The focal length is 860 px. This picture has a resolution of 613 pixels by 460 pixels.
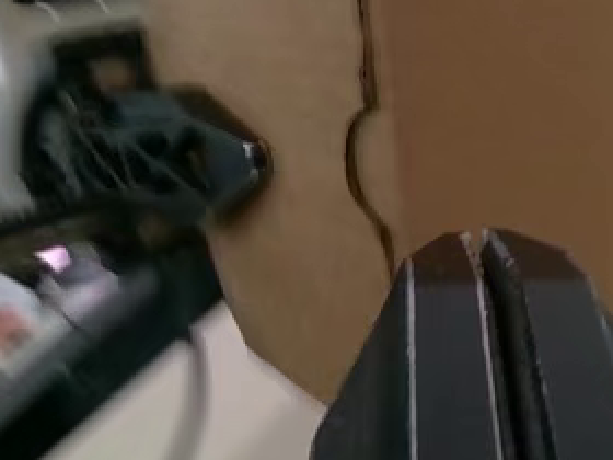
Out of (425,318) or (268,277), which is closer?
(425,318)

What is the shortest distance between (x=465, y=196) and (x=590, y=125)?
26 mm

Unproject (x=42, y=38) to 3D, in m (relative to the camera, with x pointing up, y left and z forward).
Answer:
(0.046, 0.062, 0.212)

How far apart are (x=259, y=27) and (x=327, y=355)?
2.36 inches

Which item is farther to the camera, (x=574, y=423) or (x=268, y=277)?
(x=268, y=277)

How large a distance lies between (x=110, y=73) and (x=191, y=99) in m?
0.044

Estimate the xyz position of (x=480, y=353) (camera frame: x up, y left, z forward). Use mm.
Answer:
(-10, -14, 69)

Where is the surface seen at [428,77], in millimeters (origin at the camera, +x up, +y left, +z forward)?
(21, -17, 120)

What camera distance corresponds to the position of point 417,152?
0.398ft

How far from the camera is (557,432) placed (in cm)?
6.0

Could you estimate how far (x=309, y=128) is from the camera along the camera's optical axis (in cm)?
13.9

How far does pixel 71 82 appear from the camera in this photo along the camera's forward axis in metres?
0.211

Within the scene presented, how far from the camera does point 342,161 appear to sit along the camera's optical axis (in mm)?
132

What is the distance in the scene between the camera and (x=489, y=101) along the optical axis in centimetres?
12.4

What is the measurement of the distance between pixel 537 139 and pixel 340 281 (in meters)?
0.041

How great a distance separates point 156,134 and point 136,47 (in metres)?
0.043

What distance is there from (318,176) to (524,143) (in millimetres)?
34

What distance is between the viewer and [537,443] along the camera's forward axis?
0.202 ft

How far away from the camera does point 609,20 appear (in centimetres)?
13.2

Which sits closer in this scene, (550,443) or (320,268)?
(550,443)

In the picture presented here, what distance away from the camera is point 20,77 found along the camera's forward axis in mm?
217
